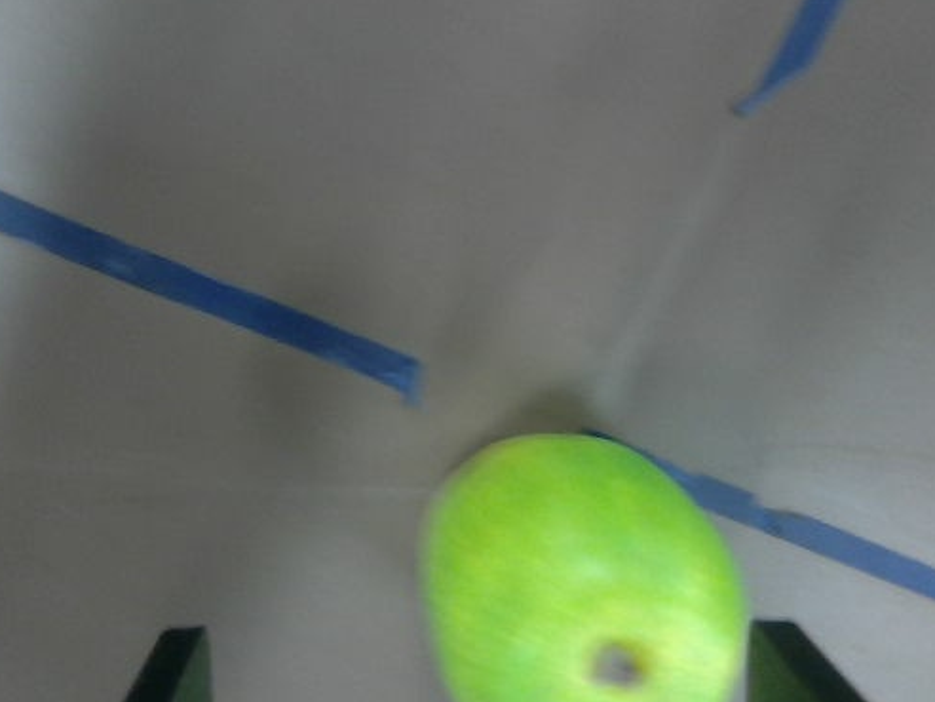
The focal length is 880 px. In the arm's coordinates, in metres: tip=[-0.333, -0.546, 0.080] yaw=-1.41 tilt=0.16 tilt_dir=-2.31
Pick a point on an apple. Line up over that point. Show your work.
Apple: at (586, 598)
Where the gripper would land: (417, 455)
Gap right in the picture ≈ 0.030 m
Gap up in the picture ≈ -0.010 m
Picture right, in the arm's axes = (cos(yaw), sin(yaw)) = (cos(-1.41), sin(-1.41)) = (0.160, -0.987)
Picture up, in the arm's axes = (-sin(yaw), cos(yaw)) = (0.987, 0.160)
Move = gap right · picture right + gap up · picture up = 0.030 · (0.160, -0.987) + (-0.010) · (0.987, 0.160) = (-0.005, -0.031) m
New position = tip + move = (-0.333, -0.546) + (-0.005, -0.031) = (-0.338, -0.577) m
Length of the move = √((-0.005)² + (-0.031)²) = 0.031 m
Lined up before the move (within 0.02 m)? 0.031 ≥ 0.02, so no
